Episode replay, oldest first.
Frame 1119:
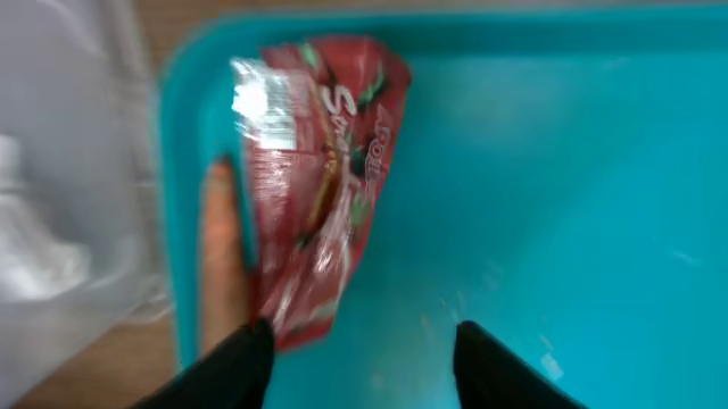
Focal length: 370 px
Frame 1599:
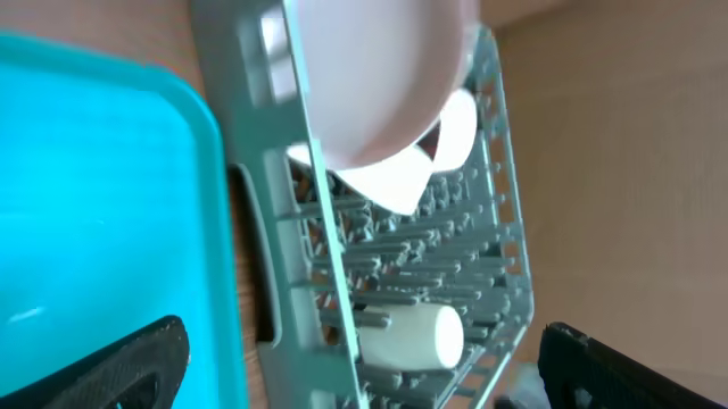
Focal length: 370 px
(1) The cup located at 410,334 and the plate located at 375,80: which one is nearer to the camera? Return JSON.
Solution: {"result": "plate"}
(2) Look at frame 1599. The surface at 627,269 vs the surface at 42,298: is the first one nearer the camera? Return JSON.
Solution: {"result": false}
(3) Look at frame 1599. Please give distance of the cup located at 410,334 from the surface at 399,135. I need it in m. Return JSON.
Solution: {"result_m": 0.187}
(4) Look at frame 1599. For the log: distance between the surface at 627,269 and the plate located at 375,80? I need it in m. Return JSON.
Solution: {"result_m": 0.690}
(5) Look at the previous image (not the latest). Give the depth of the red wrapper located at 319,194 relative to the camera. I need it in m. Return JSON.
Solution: {"result_m": 0.138}
